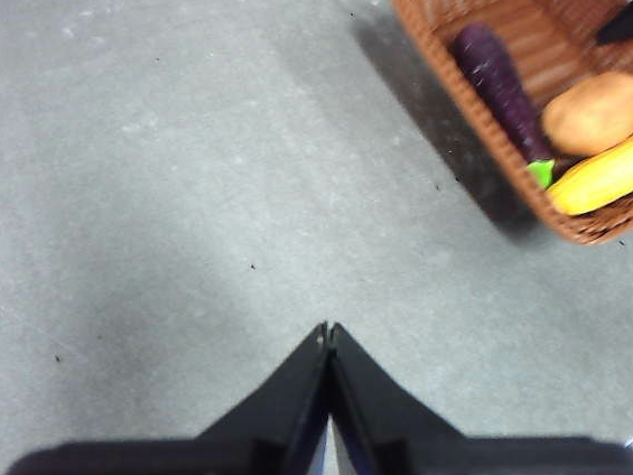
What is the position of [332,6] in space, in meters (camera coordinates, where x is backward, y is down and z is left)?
(-0.580, -0.263, -0.018)

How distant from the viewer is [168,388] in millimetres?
347

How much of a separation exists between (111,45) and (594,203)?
1.502 feet

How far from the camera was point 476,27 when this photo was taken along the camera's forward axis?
1.565 ft

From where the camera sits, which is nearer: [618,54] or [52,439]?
[52,439]

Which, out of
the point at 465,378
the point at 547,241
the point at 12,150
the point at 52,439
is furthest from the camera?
the point at 547,241

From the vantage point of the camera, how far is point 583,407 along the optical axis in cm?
38.6

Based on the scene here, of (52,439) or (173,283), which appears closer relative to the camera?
(52,439)

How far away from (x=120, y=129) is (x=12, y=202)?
4.12 inches

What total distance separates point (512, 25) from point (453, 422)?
408mm

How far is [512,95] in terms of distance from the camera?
0.445 meters

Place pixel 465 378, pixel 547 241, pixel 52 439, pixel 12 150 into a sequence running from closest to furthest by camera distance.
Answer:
pixel 52 439 → pixel 465 378 → pixel 12 150 → pixel 547 241

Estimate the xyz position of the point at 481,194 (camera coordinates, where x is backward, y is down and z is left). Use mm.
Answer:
(-474, -41, -154)

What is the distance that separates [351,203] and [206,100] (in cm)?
17.0

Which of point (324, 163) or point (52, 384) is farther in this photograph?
point (324, 163)

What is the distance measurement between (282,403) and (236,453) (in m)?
0.034

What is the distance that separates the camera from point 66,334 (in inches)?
13.98

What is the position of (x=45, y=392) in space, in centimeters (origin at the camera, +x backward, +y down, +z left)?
(-33.4, 10.0, 17.5)

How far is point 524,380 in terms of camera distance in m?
0.390

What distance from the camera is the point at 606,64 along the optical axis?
0.495 metres

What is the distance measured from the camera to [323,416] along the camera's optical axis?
0.114 m

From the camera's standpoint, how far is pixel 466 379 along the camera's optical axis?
1.257 feet

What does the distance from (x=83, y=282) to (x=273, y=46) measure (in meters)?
0.308
